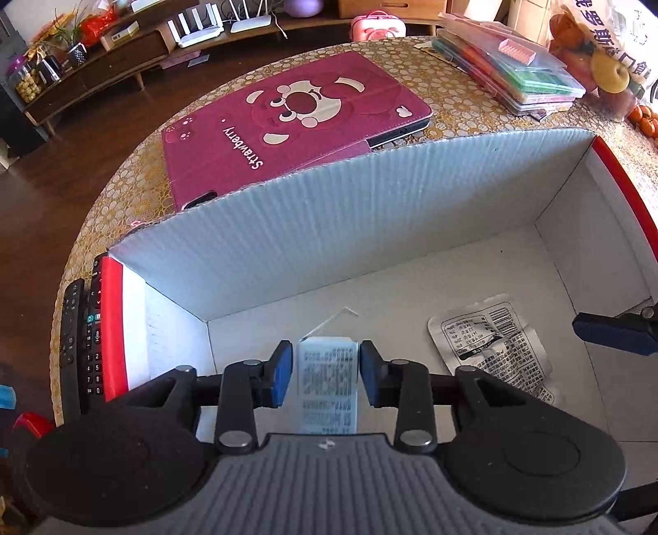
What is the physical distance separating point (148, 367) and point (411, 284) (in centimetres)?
16.5

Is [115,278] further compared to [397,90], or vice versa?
[397,90]

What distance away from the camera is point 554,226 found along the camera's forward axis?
18.7cm

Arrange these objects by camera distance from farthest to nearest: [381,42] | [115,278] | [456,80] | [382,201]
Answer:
[381,42]
[456,80]
[382,201]
[115,278]

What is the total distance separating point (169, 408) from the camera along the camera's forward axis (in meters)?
0.069

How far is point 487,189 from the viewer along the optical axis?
0.152 m

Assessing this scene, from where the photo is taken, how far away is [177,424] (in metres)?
0.061

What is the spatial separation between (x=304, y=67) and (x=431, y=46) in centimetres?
20.4

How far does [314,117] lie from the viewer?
0.258m

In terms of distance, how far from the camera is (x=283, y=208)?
0.421 ft

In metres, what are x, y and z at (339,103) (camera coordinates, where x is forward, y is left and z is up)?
(0.263, -0.012, 0.163)

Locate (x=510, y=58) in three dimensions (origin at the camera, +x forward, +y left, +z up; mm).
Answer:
(242, -213, 250)

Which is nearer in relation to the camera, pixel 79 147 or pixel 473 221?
pixel 473 221

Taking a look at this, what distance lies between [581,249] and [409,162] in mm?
153

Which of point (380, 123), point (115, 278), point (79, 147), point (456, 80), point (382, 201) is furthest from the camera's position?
point (79, 147)

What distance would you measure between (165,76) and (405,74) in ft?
5.354

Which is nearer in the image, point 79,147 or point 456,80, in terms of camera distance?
point 456,80

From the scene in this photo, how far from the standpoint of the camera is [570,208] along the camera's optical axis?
6.41 inches

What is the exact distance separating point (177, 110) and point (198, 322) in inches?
53.12

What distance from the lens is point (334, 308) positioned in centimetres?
20.3

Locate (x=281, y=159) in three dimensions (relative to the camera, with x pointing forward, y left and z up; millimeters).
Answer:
(240, 37, 95)

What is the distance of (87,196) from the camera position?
3.348 ft

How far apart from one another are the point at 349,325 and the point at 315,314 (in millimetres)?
24
